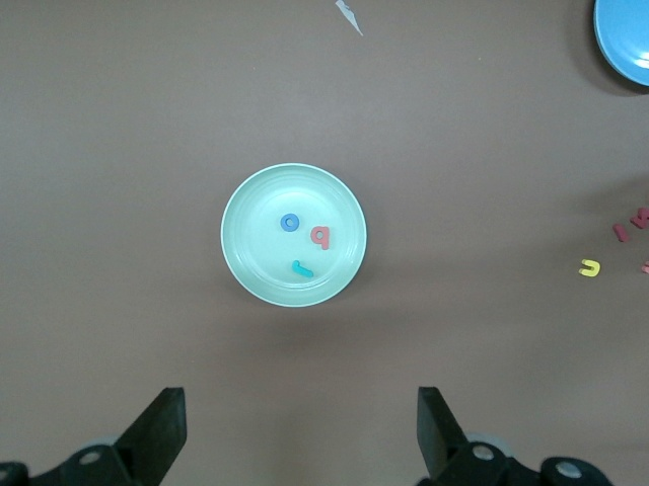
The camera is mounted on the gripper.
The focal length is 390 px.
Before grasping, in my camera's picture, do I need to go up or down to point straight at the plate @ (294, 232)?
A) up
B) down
A
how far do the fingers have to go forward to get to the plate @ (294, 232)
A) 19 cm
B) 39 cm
B
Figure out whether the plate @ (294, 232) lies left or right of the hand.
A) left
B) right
A
